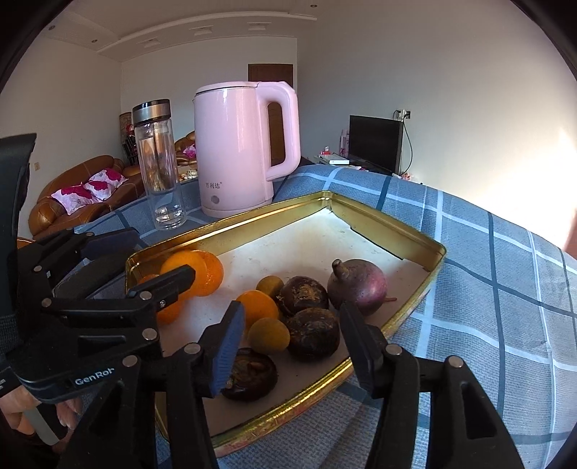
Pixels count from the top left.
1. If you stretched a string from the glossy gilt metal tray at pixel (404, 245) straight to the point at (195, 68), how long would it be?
Approximately 4576 mm.
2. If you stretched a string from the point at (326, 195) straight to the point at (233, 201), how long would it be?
I'd say 150 mm.
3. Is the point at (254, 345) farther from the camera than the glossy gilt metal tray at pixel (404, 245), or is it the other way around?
That would be the glossy gilt metal tray at pixel (404, 245).
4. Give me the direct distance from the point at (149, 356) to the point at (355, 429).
About 132 mm.
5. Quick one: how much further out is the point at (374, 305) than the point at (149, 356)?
Estimated 90 mm.
